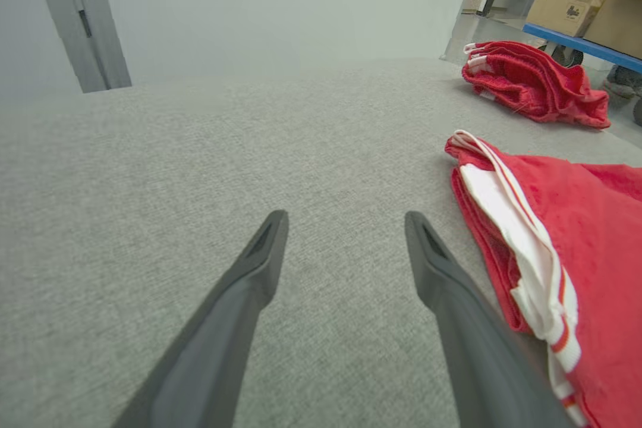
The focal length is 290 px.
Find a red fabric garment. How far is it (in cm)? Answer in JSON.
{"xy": [513, 73], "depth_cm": 32.9}
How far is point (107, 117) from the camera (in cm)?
19.9
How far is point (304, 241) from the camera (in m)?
0.146
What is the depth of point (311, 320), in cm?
11.8
